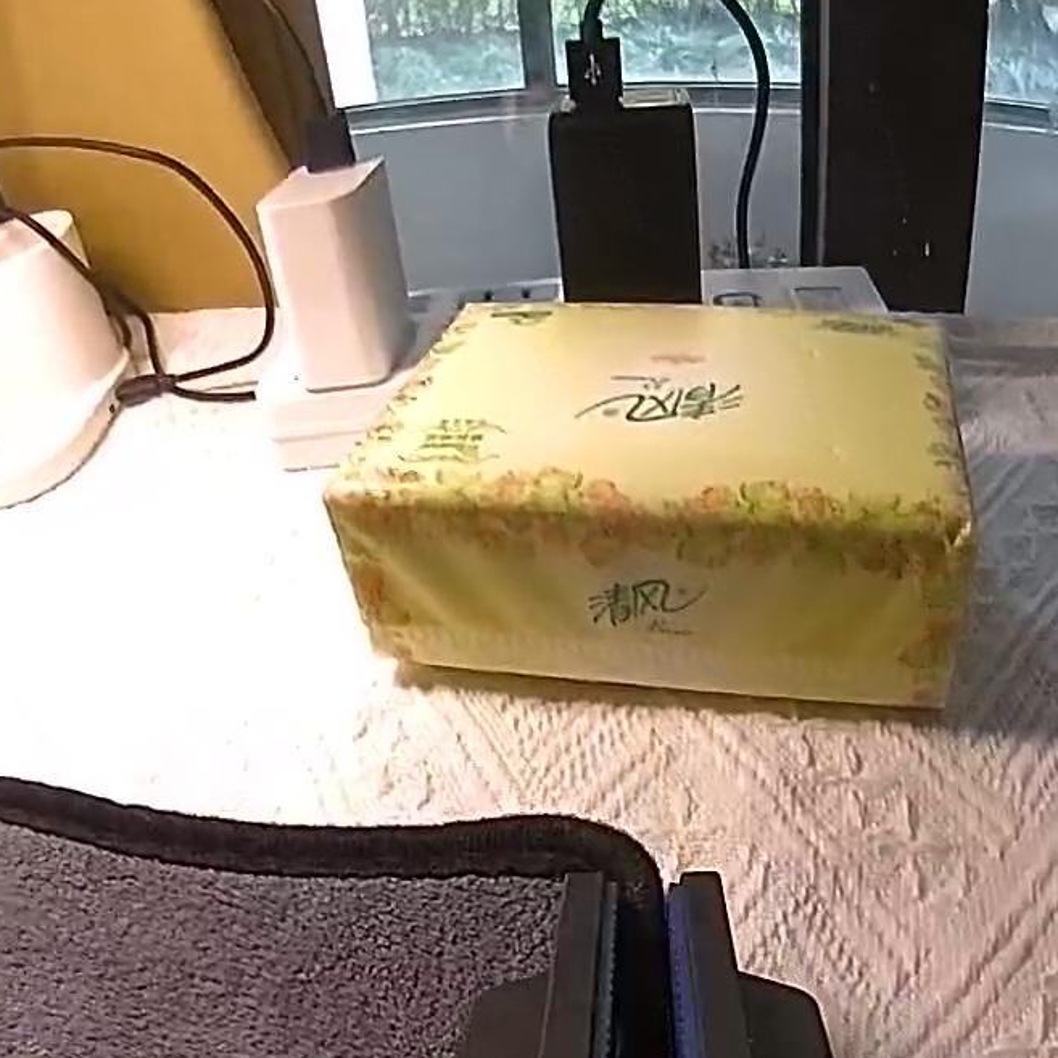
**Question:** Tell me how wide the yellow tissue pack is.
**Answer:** roughly 11.8 centimetres

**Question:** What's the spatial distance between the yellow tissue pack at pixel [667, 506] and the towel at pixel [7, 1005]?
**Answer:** roughly 15.2 centimetres

